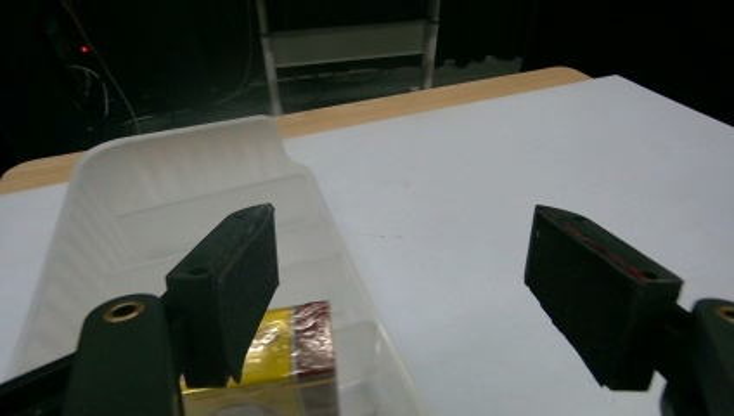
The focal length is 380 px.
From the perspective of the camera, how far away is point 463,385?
22.1 cm

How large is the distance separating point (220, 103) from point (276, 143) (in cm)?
160.9

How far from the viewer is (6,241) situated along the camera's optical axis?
303 mm

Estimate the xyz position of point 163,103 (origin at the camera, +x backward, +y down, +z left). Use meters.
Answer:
(-1.481, -0.417, 0.808)

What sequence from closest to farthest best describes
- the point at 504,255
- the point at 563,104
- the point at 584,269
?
the point at 584,269, the point at 504,255, the point at 563,104

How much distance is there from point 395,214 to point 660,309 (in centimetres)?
26.5

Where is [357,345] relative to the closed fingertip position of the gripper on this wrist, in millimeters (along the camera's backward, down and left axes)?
(-83, 65, 15)

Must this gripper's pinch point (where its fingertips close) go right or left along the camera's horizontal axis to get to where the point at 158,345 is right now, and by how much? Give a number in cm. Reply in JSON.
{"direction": "left", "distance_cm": 4.0}

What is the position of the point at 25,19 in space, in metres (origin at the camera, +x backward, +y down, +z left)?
(-1.058, -0.532, 0.967)

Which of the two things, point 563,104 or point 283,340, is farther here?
point 563,104

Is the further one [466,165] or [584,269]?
[466,165]

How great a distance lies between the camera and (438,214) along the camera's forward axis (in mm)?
330

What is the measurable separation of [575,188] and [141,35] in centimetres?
151.9

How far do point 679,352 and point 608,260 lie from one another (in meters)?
0.018

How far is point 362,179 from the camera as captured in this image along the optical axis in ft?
1.196

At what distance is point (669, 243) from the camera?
30.8 cm

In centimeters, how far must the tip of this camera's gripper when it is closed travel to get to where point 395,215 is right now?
21.5

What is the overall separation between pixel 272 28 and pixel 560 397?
168.0 cm

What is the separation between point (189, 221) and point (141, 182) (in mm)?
45

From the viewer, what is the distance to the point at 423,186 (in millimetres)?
358

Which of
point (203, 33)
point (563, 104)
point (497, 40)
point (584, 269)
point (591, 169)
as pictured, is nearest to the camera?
point (584, 269)

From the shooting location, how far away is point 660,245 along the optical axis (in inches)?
12.05

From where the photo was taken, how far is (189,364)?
0.070 metres

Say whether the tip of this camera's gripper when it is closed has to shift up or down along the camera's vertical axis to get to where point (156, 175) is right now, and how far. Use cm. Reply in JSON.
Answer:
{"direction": "up", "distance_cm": 3.0}

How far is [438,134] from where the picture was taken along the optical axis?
42.9 cm

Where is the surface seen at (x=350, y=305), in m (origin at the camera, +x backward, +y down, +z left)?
(-0.224, 0.058, 0.010)
